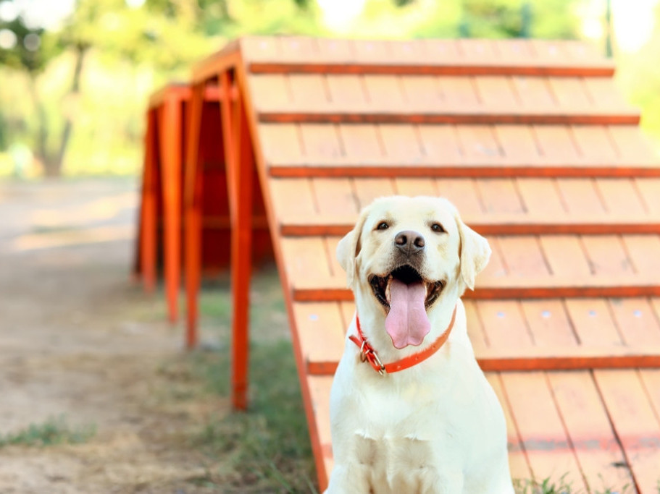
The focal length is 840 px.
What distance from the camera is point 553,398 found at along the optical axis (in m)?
3.77

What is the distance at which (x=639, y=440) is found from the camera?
3649 millimetres

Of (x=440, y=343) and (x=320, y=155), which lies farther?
(x=320, y=155)

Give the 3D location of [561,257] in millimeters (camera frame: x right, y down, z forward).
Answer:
(1190, 52, 4321)

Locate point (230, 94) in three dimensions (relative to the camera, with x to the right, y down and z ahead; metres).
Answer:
(-0.72, -1.10, 6.01)

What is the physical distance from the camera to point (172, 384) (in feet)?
23.6

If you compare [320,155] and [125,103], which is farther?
[125,103]

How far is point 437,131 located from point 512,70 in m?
0.81

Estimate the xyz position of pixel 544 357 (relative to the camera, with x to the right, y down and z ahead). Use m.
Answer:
(0.98, 0.51, 3.84)

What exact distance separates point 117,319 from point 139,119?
137 ft

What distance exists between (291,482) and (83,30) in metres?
20.1

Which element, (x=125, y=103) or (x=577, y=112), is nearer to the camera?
(x=577, y=112)

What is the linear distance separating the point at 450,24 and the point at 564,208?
42.3ft

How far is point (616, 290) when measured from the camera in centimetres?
417

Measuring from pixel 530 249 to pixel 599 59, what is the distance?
177cm

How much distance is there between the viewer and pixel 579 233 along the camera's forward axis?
4454 millimetres

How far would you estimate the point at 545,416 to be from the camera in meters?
3.70

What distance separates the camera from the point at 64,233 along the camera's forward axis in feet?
61.9

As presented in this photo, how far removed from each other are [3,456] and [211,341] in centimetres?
385

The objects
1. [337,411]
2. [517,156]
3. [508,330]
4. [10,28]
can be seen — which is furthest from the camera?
[10,28]

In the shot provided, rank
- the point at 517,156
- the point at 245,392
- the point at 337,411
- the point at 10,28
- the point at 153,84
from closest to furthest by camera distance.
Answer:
1. the point at 337,411
2. the point at 517,156
3. the point at 245,392
4. the point at 10,28
5. the point at 153,84

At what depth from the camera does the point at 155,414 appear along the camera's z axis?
6.25 metres

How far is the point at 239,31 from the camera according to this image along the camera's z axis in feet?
71.3
